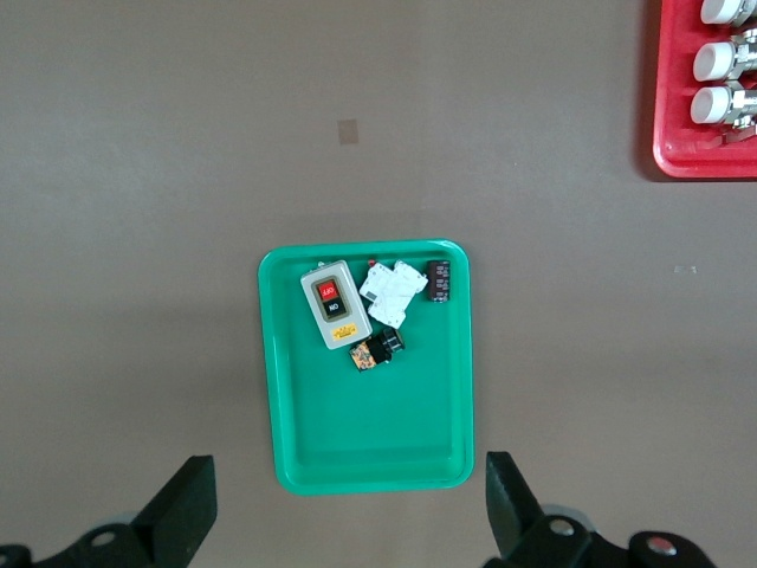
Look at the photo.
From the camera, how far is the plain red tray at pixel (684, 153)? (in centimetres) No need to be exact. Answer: 57 centimetres
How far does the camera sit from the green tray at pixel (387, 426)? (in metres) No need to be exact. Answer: 0.62 metres
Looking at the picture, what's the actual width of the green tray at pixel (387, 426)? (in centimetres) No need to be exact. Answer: 26 centimetres
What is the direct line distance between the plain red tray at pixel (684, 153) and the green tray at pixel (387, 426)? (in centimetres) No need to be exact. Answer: 52 centimetres
